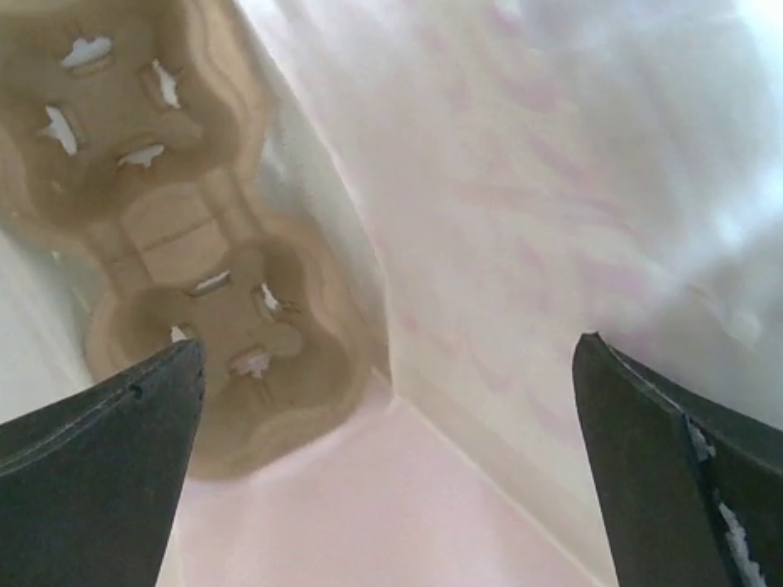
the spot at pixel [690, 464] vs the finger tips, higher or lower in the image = lower
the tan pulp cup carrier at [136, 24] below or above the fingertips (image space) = above
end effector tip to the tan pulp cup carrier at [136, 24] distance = 20.0 centimetres
